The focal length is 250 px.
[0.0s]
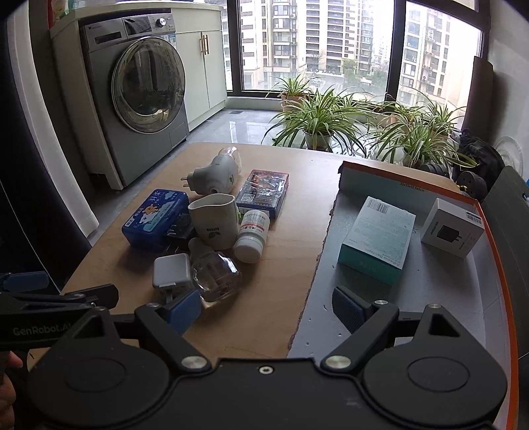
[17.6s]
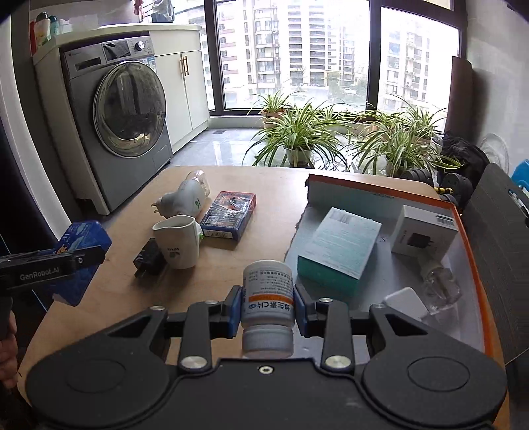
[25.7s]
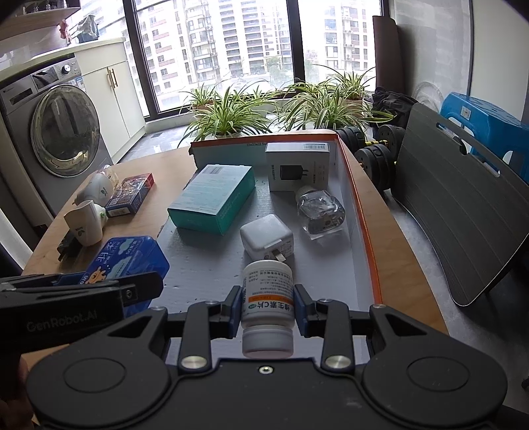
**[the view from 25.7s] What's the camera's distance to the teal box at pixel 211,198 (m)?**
About 0.269 m.

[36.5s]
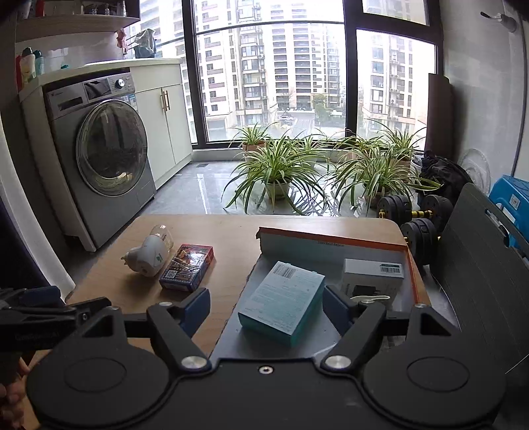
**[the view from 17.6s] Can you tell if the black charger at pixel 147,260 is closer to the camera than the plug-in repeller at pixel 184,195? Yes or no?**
Yes.

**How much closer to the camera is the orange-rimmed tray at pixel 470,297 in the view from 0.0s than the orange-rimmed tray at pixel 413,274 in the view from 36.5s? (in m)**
0.059 m.

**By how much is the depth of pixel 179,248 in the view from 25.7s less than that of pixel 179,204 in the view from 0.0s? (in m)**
0.043 m.

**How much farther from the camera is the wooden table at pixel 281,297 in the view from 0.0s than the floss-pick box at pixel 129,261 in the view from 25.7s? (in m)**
0.090 m.

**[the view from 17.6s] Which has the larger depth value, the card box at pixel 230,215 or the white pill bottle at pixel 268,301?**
The card box.

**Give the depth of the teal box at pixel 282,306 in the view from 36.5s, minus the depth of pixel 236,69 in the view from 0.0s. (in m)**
-1.374 m.

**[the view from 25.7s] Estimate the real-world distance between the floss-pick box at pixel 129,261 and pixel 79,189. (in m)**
About 0.459 m.

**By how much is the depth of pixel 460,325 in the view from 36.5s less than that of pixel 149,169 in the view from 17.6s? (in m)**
0.666 m.

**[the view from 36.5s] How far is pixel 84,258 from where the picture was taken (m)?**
About 0.997 m.

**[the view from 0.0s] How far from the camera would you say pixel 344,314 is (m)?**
About 0.112 m.

